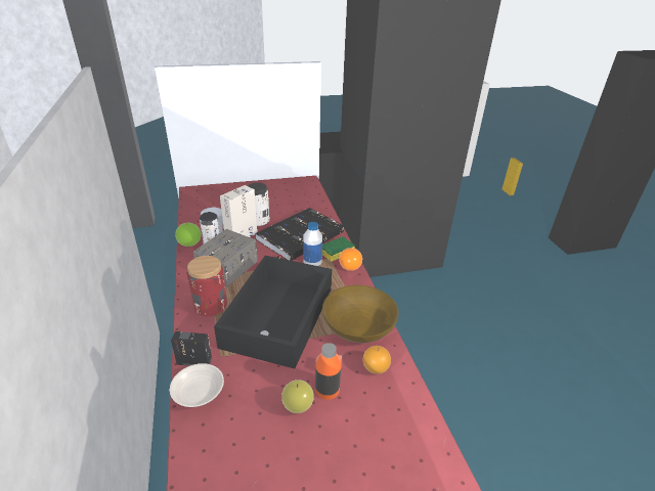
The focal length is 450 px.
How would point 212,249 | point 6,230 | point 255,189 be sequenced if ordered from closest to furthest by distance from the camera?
point 6,230 < point 212,249 < point 255,189

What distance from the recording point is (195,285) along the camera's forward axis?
3.641 ft

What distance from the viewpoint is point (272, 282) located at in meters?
1.289

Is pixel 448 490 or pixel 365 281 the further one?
pixel 365 281

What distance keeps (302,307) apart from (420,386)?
37.3cm

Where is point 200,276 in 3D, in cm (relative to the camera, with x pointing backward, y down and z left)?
(-109.4, 7.7, 31.3)

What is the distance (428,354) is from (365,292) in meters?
1.068

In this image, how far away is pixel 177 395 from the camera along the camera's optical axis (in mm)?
957

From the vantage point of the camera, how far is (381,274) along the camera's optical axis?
102.36 inches

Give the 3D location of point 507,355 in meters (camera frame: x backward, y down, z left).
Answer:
(-2.131, 0.526, -0.859)

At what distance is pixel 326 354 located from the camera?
90.8 centimetres

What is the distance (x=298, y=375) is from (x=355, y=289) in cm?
29.3

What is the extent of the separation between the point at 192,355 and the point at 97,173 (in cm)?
75.3

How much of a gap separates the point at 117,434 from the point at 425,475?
3.000 ft

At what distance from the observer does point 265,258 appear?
4.151ft

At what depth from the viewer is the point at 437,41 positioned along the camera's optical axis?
191.5 centimetres

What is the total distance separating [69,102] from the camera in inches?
47.68

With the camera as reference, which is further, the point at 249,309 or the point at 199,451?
the point at 249,309

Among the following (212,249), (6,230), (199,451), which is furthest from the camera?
(212,249)

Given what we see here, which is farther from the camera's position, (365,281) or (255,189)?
(255,189)

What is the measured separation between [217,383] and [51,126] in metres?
0.722

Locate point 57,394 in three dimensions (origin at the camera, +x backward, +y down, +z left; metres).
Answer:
(-0.912, 0.305, 0.552)

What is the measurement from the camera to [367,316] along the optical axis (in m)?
1.182
